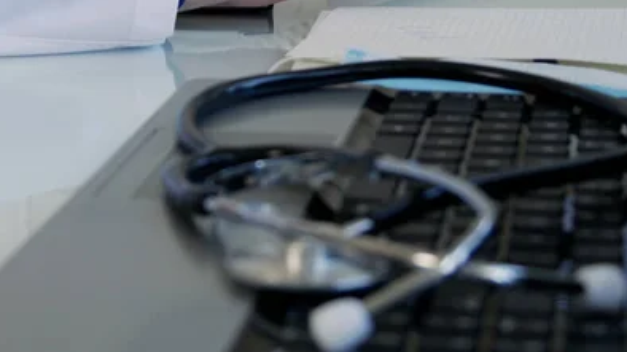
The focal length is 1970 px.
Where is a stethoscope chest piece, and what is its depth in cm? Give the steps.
Location: (290, 262)
Edge pixels: (220, 246), (381, 282)
Size in the image = √((381 - 220)² + (282 - 246)²) = 165 px
Real size ≈ 4.7 cm
Distance from the camera = focal length × real size / size in the image = 1970 × 4.7 / 165 = 56.1 cm
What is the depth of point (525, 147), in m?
0.681
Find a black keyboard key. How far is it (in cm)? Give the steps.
Location: (533, 258)
Edge pixels: (508, 257), (559, 260)
Size in the image = √((559 - 508)² + (260 - 257)²) = 51 px
Real size ≈ 1.5 cm
Distance from the camera = focal length × real size / size in the image = 1970 × 1.5 / 51 = 57.9 cm
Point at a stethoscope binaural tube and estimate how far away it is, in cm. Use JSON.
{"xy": [427, 69], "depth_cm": 74.7}
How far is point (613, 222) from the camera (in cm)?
60.6
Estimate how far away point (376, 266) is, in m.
0.559
